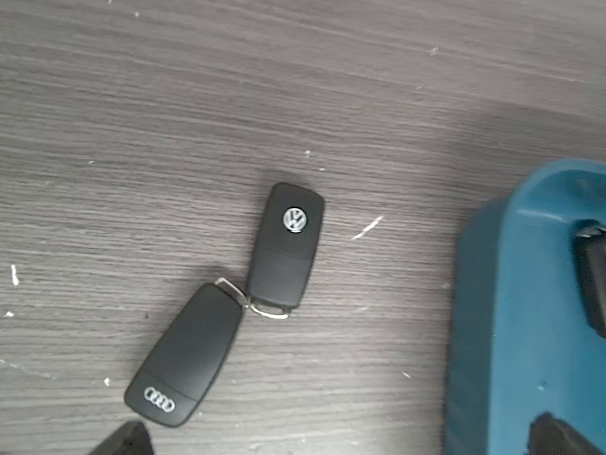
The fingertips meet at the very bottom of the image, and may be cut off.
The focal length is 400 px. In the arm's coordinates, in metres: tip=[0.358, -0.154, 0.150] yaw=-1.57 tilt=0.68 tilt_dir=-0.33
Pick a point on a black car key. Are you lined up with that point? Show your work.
Black car key: at (283, 246)
Spot straight below the gripper: (270, 354)
Gap right in the picture ≈ 0.004 m
Gap up in the picture ≈ 0.057 m
Picture right, in the arm's axes = (cos(yaw), sin(yaw)) = (cos(-1.57), sin(-1.57)) = (0.001, -1.000)
Picture up, in the arm's axes = (-sin(yaw), cos(yaw)) = (1.000, 0.001)
Move = gap right * picture right + gap up * picture up = 0.004 * (0.001, -1.000) + 0.057 * (1.000, 0.001) = (0.057, -0.004) m
New position = tip + move = (0.358, -0.154) + (0.057, -0.004) = (0.415, -0.158) m
Distance to move = sqrt(0.057^2 + (-0.004)^2) = 0.057 m
Lined up (within 0.02 m)? 0.057 >= 0.02, so no
